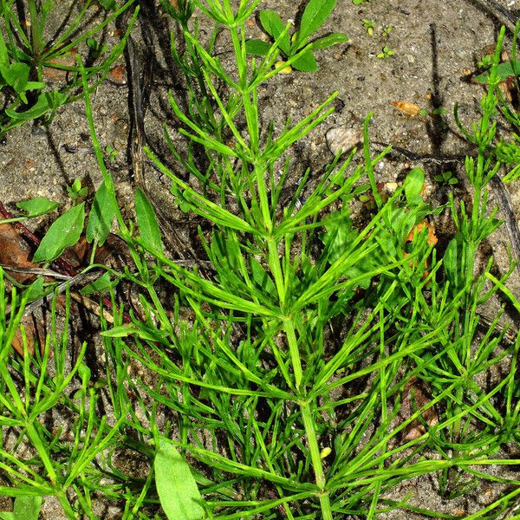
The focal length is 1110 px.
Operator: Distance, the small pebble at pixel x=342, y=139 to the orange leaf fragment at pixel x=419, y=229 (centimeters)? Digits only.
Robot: 5.1
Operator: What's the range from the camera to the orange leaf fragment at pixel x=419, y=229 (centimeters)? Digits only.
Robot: 44.5
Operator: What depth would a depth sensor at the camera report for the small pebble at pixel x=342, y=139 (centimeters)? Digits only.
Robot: 46.2
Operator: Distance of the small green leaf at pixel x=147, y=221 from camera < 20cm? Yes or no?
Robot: no
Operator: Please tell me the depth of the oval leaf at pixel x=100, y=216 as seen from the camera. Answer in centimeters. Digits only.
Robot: 44.2
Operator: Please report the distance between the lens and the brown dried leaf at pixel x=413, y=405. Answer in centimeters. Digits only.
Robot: 40.7
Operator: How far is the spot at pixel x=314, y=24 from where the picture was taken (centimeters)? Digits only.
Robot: 46.6
